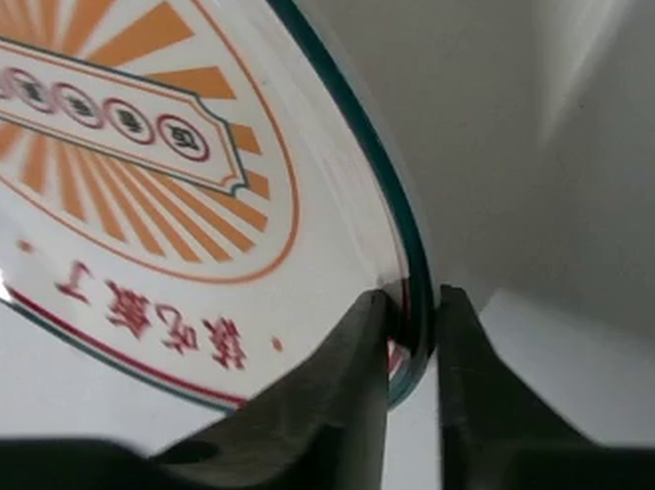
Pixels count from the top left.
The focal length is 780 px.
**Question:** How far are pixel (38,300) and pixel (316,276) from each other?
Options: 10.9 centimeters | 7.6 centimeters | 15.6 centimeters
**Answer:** 10.9 centimeters

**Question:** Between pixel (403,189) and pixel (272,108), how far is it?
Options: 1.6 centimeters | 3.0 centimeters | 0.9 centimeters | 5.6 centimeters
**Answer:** 3.0 centimeters

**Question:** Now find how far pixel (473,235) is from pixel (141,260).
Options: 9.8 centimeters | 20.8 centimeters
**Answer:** 9.8 centimeters

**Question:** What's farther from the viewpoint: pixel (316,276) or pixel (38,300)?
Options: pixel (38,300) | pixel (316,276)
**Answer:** pixel (38,300)

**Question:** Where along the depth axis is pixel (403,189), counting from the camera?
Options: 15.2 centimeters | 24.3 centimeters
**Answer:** 15.2 centimeters

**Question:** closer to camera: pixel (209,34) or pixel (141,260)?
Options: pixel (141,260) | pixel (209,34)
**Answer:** pixel (209,34)

